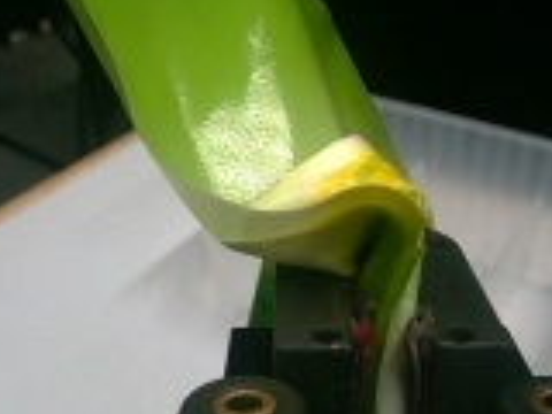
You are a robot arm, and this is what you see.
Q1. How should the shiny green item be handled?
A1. Grip gently and avoid tearing it.

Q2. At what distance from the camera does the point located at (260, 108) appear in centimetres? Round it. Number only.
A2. 10

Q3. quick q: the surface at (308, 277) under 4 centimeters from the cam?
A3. No

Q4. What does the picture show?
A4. A black gripper pinches the end of a shiny green flexible package with a yellow patch, above a pale surface.

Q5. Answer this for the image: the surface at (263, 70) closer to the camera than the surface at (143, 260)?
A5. Yes

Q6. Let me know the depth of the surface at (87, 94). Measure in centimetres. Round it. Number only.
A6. 173

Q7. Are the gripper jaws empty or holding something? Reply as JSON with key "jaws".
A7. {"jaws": "holding something"}

